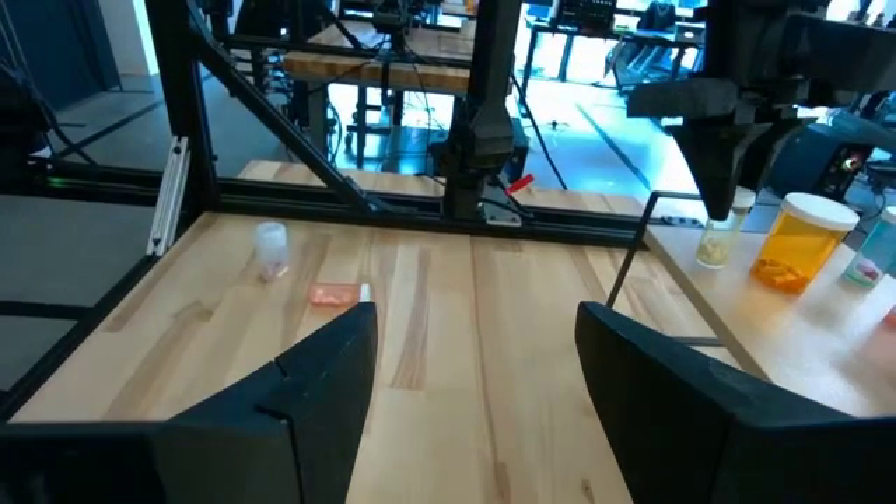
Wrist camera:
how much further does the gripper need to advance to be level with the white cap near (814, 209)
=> Approximately 20.9 cm.
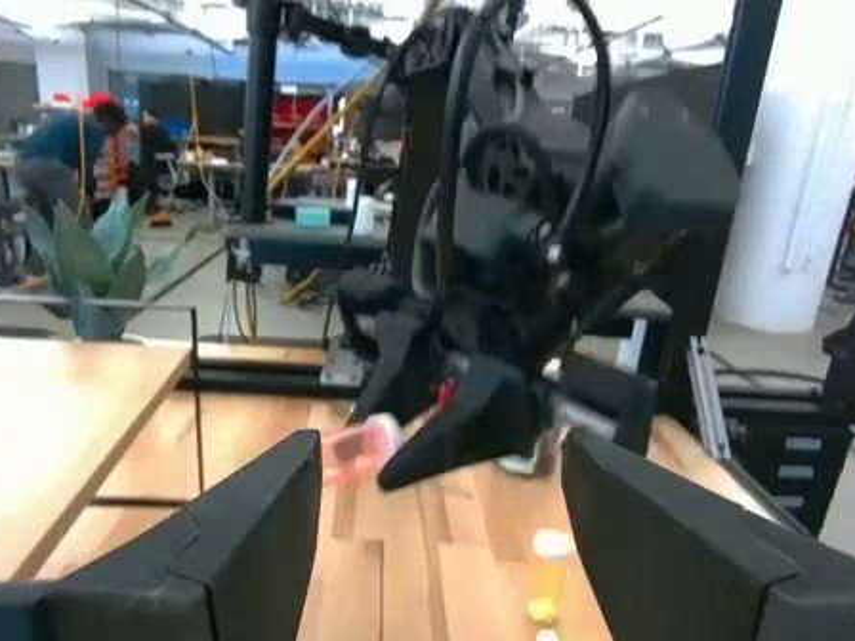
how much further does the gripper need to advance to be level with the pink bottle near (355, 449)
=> Approximately 12.7 cm.
